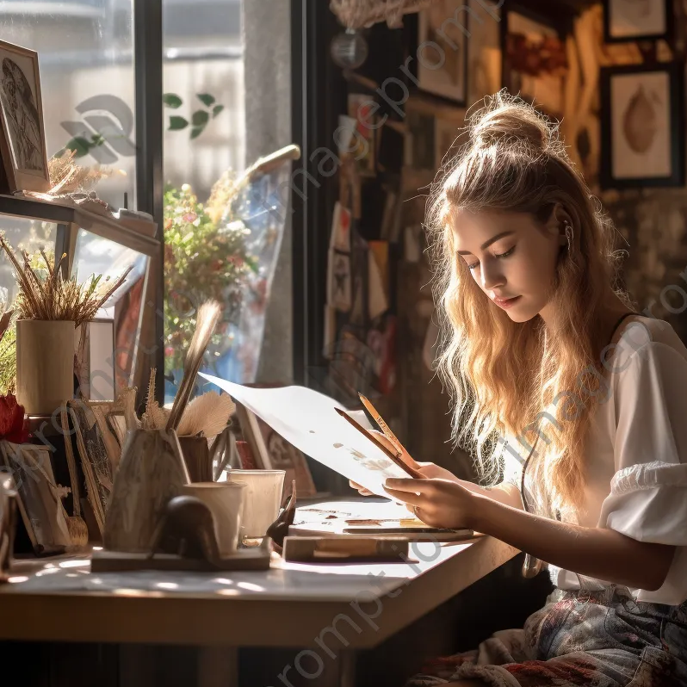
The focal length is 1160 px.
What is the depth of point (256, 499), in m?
1.70
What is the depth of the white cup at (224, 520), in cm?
144.3
